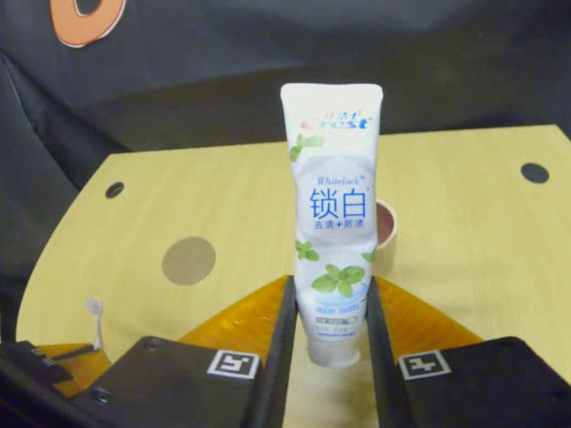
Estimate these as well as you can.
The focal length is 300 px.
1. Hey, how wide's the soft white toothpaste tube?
roughly 0.032 m
